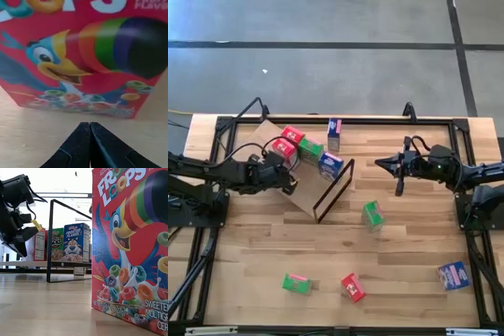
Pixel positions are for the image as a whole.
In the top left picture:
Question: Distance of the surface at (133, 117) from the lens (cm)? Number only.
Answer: 12.7

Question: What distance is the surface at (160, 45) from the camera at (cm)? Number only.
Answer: 6.4

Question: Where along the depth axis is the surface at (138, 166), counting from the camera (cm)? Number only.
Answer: 6.3

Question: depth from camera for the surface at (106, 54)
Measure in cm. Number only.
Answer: 7.0

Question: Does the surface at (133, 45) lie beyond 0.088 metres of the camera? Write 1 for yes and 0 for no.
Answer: 0

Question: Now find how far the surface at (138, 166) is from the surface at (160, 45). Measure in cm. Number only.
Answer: 3.6

